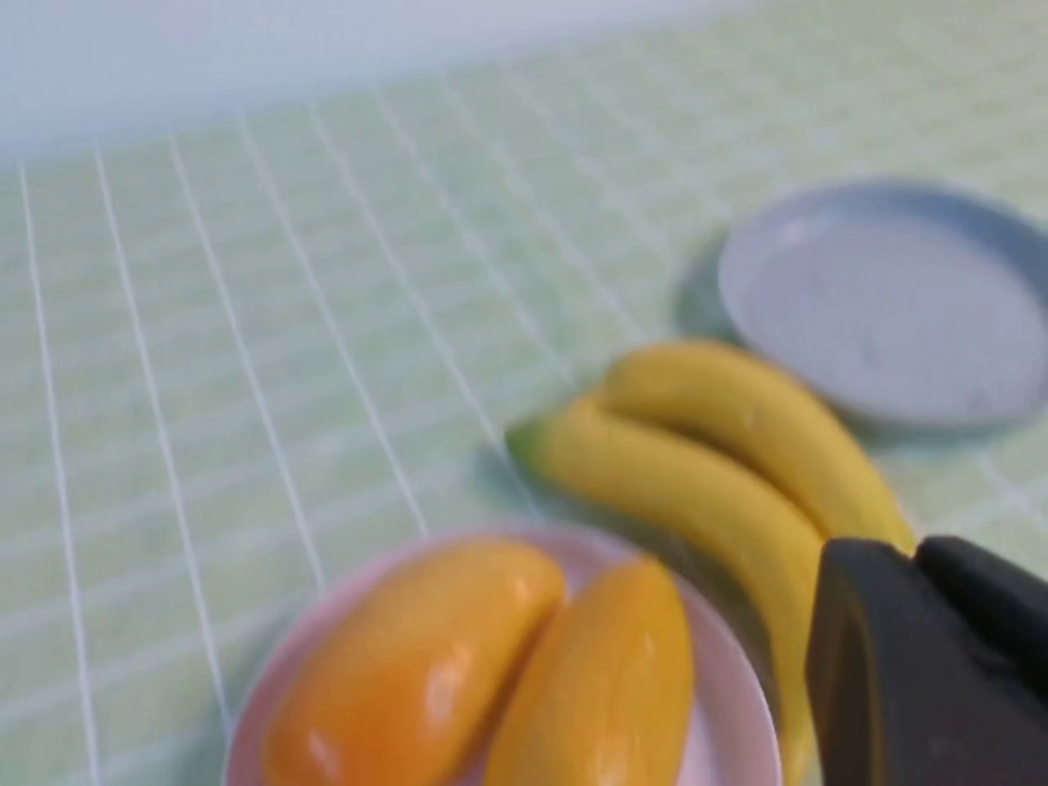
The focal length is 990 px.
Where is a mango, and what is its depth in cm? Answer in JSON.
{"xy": [395, 703], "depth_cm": 31.4}
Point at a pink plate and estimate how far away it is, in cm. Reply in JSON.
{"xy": [732, 752], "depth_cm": 35.5}
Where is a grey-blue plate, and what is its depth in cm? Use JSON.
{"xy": [896, 293], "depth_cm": 56.2}
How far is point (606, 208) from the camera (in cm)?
60.8
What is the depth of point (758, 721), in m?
0.359
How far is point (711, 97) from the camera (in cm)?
70.4
